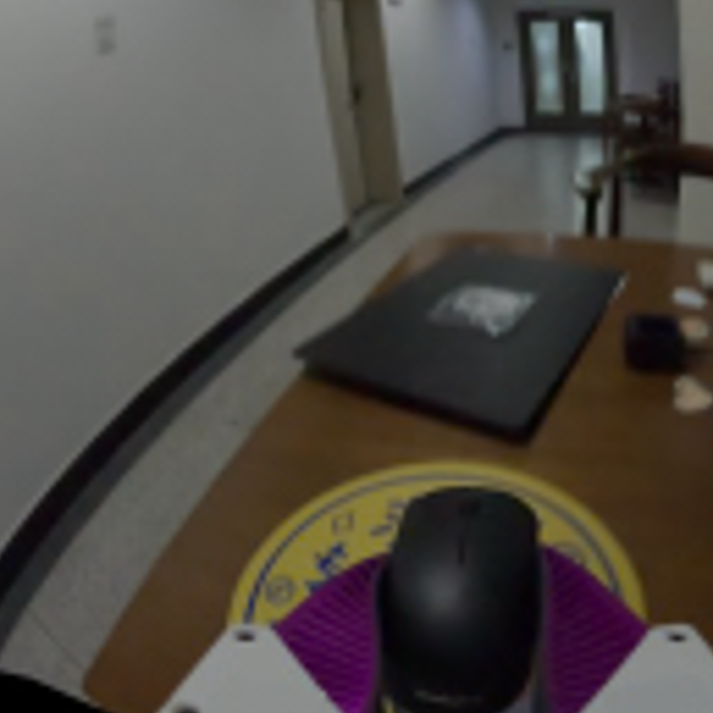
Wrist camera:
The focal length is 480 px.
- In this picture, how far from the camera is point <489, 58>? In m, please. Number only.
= 5.499
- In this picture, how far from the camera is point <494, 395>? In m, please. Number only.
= 0.345
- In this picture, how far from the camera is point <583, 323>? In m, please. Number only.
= 0.414
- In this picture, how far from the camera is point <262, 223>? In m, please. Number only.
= 2.376
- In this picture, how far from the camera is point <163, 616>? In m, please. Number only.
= 0.251
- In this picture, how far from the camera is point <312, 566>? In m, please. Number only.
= 0.264
